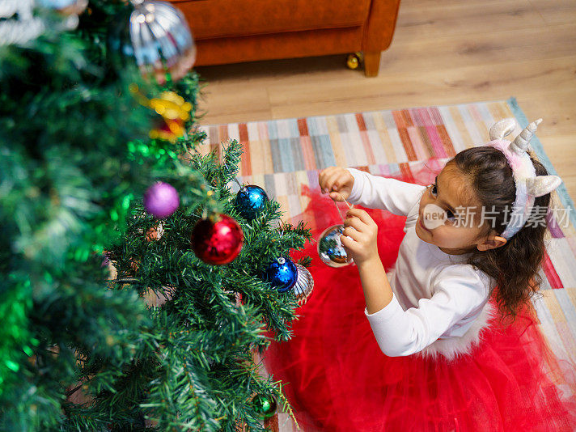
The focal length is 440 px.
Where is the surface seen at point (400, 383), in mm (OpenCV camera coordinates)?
(245, 367, 964)

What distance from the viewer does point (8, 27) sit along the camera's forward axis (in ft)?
1.01

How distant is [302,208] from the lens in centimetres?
147

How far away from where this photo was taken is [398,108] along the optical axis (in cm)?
179

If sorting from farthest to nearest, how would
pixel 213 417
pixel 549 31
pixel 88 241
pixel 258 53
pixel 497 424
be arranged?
pixel 549 31 > pixel 258 53 > pixel 497 424 > pixel 213 417 > pixel 88 241

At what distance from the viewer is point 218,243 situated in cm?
54

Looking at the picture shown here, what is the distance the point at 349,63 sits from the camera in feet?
6.25

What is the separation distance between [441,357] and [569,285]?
2.05ft

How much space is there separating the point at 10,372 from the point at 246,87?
5.29ft

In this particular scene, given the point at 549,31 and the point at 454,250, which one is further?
the point at 549,31

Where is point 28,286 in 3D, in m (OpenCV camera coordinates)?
(-0.23, 0.06, 0.38)

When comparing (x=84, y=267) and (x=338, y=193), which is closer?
(x=84, y=267)

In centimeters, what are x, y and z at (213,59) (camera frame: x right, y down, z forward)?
(-30, -63, 175)

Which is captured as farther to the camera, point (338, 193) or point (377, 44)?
point (377, 44)

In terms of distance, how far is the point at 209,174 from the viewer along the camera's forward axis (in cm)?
74

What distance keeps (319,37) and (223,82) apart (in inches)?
18.0

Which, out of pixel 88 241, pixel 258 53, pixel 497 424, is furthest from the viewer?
pixel 258 53

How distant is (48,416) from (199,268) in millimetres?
251

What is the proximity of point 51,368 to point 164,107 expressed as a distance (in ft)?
0.96

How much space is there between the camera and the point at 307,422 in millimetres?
1021

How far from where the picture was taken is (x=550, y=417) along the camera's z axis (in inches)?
37.4

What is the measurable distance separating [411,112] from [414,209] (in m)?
0.84

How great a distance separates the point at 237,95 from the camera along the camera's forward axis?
1847 millimetres
